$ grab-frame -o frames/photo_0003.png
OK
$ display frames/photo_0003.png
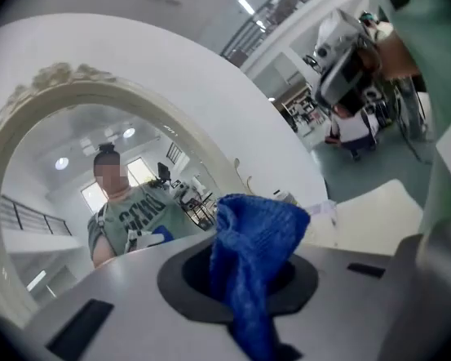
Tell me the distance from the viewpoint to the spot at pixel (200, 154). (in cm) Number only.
27.6
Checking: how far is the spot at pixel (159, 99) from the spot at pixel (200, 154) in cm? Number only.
16.5
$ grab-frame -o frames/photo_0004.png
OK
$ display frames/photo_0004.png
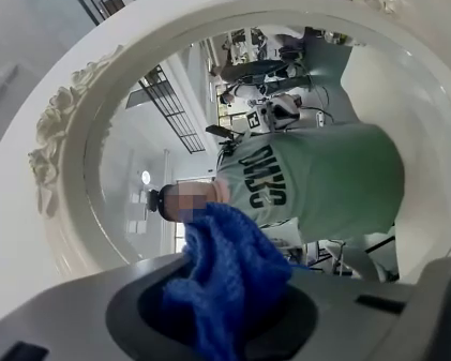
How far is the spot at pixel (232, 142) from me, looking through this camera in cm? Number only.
67.6
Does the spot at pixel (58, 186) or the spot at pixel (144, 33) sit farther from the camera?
spot at pixel (144, 33)
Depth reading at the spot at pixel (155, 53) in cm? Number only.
24.0
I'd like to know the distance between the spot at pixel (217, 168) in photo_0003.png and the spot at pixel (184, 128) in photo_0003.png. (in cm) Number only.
11.6
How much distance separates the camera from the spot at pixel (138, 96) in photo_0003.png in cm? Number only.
20.8
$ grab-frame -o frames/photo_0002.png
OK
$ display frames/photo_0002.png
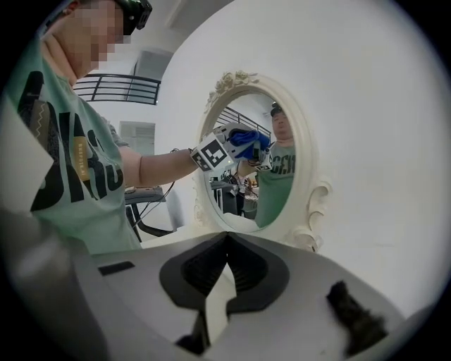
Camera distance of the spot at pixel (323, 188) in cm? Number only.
18.7
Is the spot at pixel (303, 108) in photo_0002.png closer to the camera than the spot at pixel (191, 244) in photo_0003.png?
no
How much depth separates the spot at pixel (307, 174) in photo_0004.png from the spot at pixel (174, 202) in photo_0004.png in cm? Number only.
9.8
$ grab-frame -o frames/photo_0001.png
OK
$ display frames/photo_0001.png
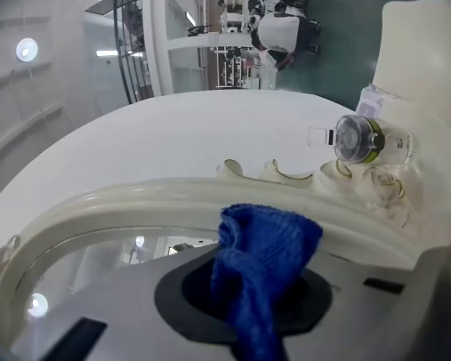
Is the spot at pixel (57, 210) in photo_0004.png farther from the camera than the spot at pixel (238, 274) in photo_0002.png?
yes
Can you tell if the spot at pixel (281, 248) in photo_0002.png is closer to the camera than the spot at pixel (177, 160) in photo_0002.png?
yes
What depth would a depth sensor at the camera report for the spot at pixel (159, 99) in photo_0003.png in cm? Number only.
23.6
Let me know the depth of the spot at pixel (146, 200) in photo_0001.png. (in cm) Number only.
13.1
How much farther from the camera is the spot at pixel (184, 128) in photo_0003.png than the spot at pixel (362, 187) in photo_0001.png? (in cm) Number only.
11.9
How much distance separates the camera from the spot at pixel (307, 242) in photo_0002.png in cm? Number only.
22.2
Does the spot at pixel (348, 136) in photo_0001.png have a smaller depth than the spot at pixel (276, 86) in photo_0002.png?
yes
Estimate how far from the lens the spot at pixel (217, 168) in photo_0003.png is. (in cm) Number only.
27.3
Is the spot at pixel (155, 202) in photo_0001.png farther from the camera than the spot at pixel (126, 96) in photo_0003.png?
no
